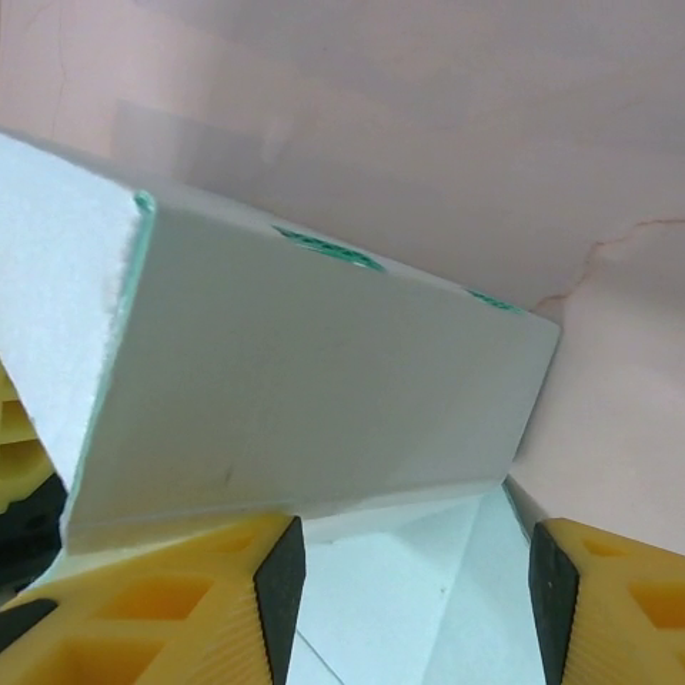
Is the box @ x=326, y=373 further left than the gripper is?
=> yep
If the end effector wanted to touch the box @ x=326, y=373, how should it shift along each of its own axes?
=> left 0.014 m, up 0.029 m, forward 0.007 m
